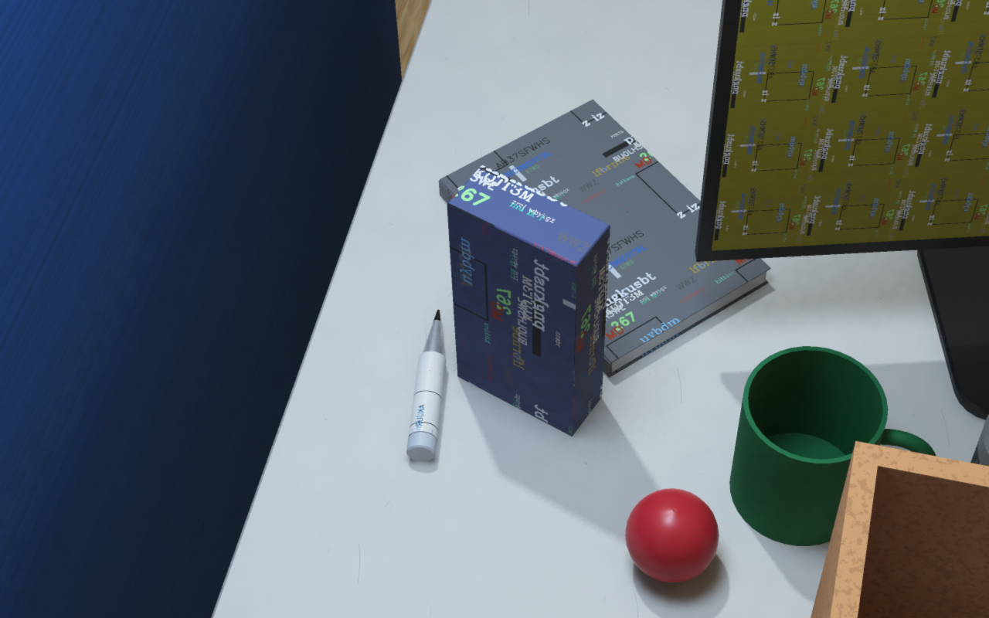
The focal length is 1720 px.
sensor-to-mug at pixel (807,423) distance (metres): 1.112
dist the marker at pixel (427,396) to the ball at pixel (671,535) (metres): 0.199
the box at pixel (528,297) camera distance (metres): 1.043
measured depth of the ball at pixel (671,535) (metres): 1.020
